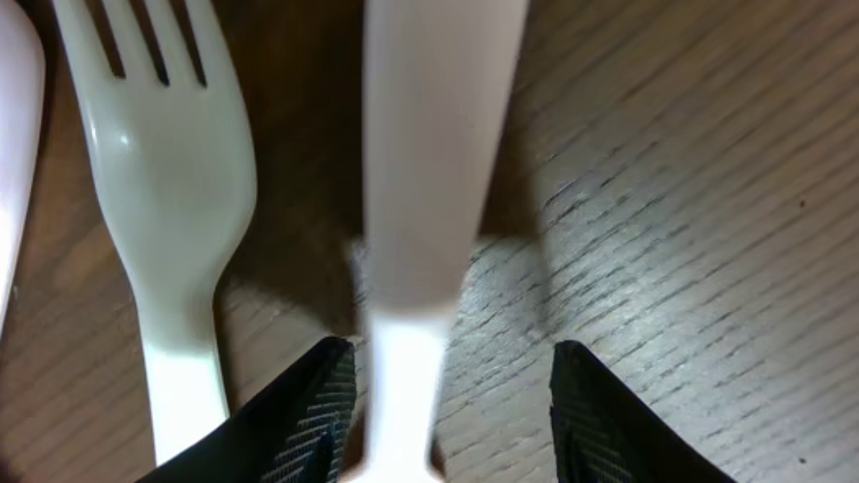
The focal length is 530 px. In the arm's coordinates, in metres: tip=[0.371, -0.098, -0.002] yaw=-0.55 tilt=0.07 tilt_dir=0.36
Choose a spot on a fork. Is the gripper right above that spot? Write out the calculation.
Fork: pixel (168, 128)
Where the gripper would land: (447, 347)
Gap right in the picture ≈ -0.045 m
Gap up in the picture ≈ 0.044 m
Picture right, in the arm's axes = (cos(yaw), sin(yaw)) = (cos(-0.55), sin(-0.55)) = (0.853, -0.523)
Picture up, in the arm's axes = (-sin(yaw), cos(yaw)) = (0.523, 0.853)
Move = gap right · picture right + gap up · picture up = -0.045 · (0.853, -0.523) + 0.044 · (0.523, 0.853) = (-0.015, 0.061) m
Goal = tip + move = (0.371, -0.098) + (-0.015, 0.061) = (0.356, -0.037) m
Length of the move = √((-0.015)² + 0.061²) = 0.063 m
Lined up (within 0.02 m)? 0.063 ≥ 0.02, so no
